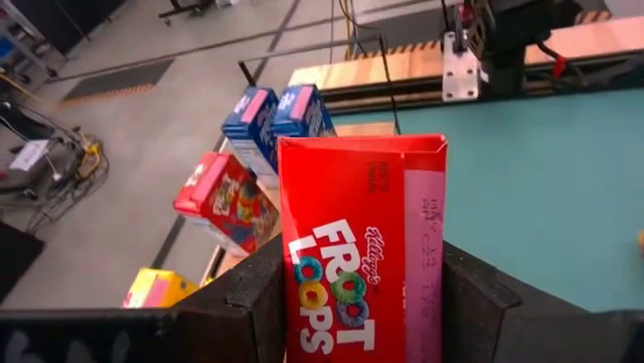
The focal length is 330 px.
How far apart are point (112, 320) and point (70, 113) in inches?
162.39

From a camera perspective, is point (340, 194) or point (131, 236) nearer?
point (340, 194)

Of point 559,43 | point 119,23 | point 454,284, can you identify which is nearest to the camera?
point 454,284

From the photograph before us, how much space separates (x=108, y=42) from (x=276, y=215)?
5.07 m

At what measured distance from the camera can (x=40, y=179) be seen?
2.58m

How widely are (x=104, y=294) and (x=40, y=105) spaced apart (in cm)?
299.7

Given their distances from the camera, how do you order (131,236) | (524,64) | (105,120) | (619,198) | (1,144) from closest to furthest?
(619,198), (524,64), (131,236), (105,120), (1,144)

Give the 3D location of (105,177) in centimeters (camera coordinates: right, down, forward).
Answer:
(-157.8, -4.7, 232.0)

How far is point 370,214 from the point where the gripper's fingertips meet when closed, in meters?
0.04

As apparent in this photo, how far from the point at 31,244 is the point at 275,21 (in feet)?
8.20

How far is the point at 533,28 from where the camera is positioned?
382mm

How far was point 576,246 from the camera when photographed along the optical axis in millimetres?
337

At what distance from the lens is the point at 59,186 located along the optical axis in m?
2.45

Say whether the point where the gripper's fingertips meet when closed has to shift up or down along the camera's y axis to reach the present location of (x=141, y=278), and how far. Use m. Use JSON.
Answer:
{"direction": "down", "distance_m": 0.061}

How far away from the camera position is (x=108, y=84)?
11.041ft

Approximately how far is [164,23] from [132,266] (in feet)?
11.19

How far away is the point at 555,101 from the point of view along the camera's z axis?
448mm

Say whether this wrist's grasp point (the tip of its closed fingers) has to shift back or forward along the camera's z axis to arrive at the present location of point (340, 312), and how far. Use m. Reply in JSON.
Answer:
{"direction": "back", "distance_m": 0.032}

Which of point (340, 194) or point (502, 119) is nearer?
point (340, 194)

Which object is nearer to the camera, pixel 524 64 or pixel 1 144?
pixel 524 64

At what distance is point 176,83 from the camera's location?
2.85 m

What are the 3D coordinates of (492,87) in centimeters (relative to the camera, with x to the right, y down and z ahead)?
(24.1, -14.0, 46.7)

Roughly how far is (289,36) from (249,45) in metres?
0.38

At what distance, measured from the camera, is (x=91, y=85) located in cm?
350.3

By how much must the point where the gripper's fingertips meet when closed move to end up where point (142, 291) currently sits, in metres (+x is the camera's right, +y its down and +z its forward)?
(-0.160, 0.069, 0.157)

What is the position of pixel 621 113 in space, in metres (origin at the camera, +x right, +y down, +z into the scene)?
(0.373, -0.089, 0.406)

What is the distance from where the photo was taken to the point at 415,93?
55.2cm
